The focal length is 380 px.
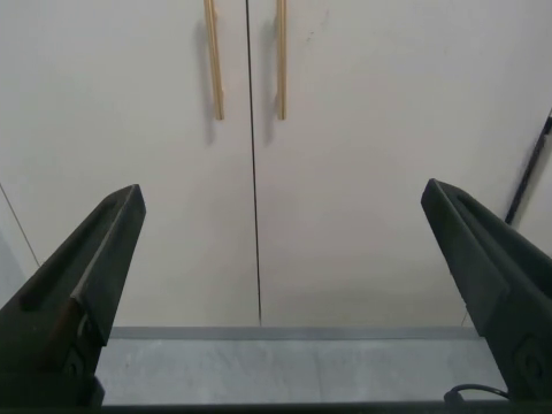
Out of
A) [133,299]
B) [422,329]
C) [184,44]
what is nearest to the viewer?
[184,44]

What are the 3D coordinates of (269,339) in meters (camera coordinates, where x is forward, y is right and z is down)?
(0.856, -0.015, 0.305)

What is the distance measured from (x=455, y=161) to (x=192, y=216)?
42.0cm

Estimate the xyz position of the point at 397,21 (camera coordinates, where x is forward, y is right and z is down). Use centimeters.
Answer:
(46.3, 14.7, -22.7)

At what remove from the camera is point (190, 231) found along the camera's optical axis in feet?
2.08

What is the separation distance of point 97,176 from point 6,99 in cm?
15.7

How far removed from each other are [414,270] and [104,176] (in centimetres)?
56.0

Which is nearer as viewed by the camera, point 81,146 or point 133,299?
point 81,146

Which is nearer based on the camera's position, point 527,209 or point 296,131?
point 296,131

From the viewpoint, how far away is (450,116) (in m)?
0.53

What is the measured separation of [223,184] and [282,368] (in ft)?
1.51

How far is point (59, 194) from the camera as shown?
587 mm

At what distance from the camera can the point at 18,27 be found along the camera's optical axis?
1.486 ft

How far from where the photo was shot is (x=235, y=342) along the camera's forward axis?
2.803 ft

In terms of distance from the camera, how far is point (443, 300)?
0.74 metres

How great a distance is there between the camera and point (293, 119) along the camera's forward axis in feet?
1.74

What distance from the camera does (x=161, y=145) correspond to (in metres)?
0.55

